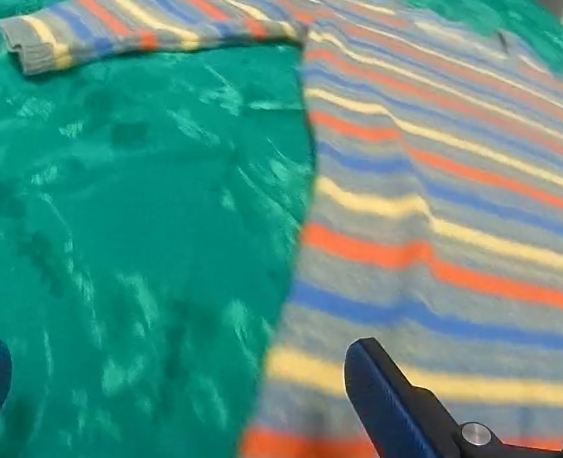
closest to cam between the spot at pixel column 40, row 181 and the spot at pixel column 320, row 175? the spot at pixel column 40, row 181
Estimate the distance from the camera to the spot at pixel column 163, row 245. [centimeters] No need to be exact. about 16 centimetres
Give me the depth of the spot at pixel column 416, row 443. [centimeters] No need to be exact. about 8 centimetres
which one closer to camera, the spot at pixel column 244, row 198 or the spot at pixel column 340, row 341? the spot at pixel column 340, row 341
